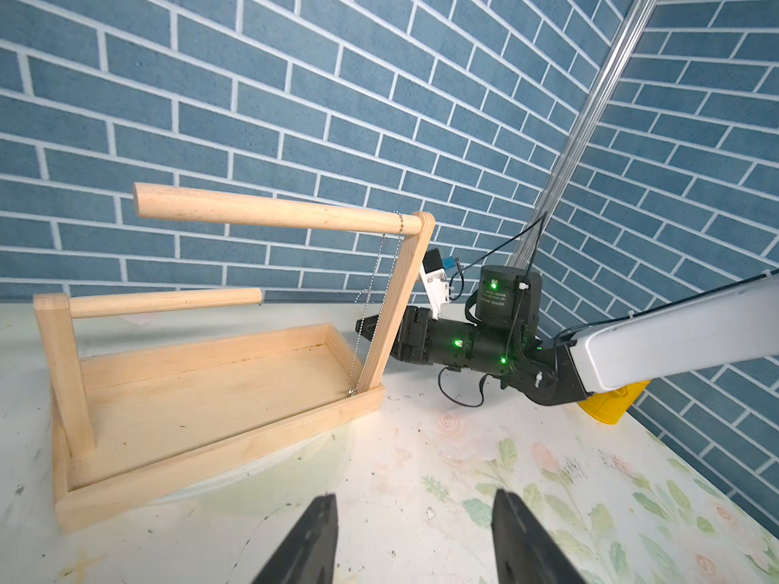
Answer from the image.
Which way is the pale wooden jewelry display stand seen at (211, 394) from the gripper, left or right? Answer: left
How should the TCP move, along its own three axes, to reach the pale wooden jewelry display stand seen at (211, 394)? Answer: left 23.1 cm, down 15.8 cm and forward 23.2 cm
